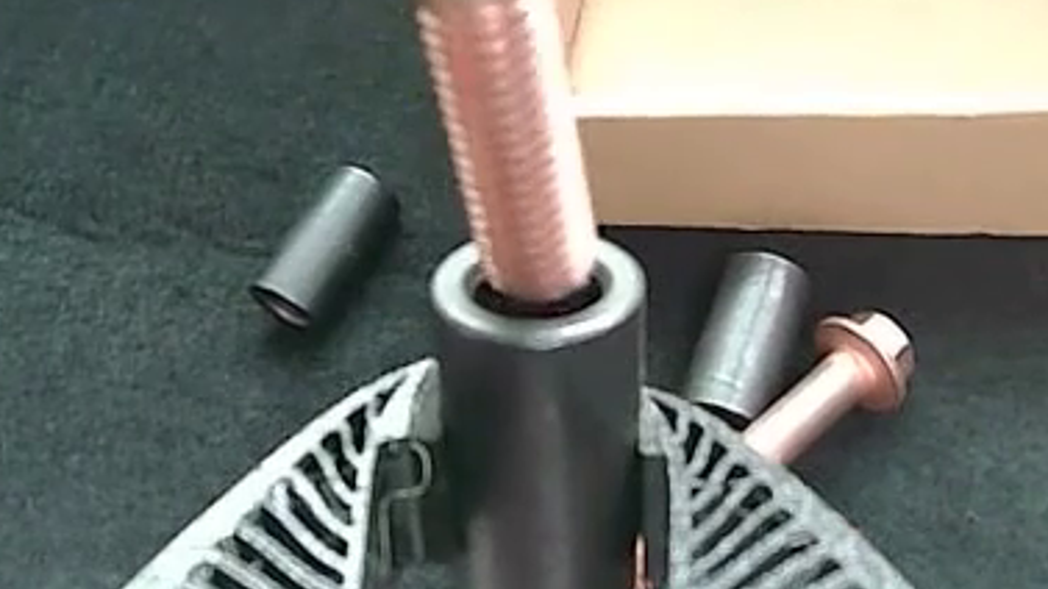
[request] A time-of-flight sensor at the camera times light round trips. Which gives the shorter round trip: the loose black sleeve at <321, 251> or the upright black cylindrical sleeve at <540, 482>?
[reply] The upright black cylindrical sleeve
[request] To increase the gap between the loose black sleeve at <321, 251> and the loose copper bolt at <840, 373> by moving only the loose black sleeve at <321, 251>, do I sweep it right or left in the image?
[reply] Left
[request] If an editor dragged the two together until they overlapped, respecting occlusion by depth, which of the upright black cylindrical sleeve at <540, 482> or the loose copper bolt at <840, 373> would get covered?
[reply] The loose copper bolt
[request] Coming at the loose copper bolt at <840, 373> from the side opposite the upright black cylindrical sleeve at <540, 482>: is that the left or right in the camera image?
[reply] Right
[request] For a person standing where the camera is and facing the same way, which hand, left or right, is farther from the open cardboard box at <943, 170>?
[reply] Left
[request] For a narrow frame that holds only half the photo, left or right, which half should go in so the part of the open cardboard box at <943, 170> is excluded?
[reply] Left
